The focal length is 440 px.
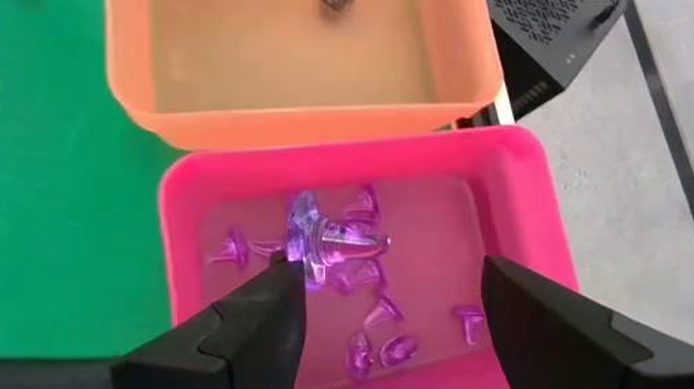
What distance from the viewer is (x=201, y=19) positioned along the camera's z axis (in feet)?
0.890

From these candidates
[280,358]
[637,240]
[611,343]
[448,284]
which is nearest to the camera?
[611,343]

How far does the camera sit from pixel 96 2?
0.259m

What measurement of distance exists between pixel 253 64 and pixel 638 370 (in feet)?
0.847

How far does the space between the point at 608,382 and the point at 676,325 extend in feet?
5.257

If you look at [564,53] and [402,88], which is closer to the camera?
[402,88]

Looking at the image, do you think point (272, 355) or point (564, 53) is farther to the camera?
point (564, 53)

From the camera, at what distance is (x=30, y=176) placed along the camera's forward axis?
23.0cm

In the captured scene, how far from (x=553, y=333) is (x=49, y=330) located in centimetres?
23.3

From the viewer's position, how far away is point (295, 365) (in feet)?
0.314

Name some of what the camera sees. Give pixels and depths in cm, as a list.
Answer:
- pink bin (189, 209): 21.6 cm

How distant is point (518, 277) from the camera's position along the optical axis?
0.088m

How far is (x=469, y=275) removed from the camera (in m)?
0.275

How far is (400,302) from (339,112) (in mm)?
121

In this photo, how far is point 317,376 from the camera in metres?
0.240

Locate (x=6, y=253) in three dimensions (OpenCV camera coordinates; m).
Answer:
(-0.168, 0.029, 0.219)

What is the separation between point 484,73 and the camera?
9.42 inches

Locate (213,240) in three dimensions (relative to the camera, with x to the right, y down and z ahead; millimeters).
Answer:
(-73, 25, 243)
